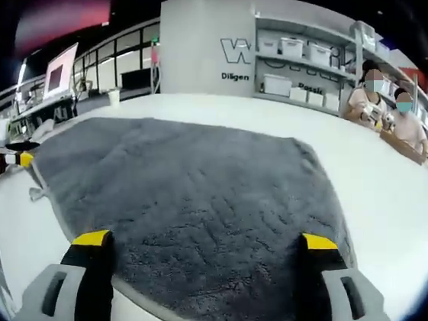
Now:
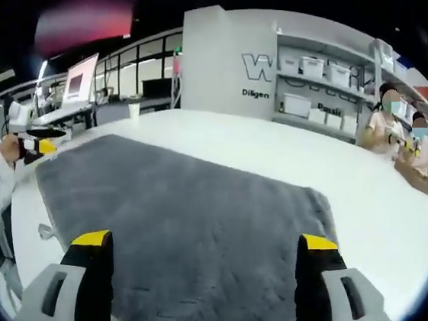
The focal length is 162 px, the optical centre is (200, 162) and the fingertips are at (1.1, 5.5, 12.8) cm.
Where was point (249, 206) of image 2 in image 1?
[236, 151]
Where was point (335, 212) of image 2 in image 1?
[320, 155]
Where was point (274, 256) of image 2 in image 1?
[265, 184]
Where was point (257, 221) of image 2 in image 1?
[245, 161]
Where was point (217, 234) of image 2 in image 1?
[205, 171]
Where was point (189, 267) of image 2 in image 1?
[178, 196]
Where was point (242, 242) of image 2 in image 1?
[232, 176]
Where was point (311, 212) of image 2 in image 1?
[297, 154]
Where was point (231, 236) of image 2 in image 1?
[219, 172]
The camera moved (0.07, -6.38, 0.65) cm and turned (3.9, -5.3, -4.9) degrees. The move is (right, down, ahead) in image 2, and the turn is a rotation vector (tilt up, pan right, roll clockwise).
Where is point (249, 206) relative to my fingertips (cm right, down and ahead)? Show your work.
Same point in image 1: (236, 151)
Lens distortion: too large to triangulate
Depth: about 23.1 cm
Right of the camera: about 7.5 cm
Down from the camera: about 6.7 cm
From the fingertips = (right, down, depth) - fingertips = (7.5, 6.7, 23.1) - (1.1, 5.5, 12.8) = (6.4, 1.2, 10.3) cm
Would the fingertips close on that exact spot? no
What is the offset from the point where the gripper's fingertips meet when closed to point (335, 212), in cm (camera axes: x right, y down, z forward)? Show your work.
Same point in image 1: (320, 155)
Lens distortion: too large to triangulate
Depth: about 20.8 cm
Right of the camera: about 24.6 cm
Down from the camera: about 9.1 cm
From the fingertips = (right, down, depth) - fingertips = (24.6, 9.1, 20.8) - (1.1, 5.5, 12.8) = (23.5, 3.6, 8.0) cm
Would the fingertips close on that exact spot? no
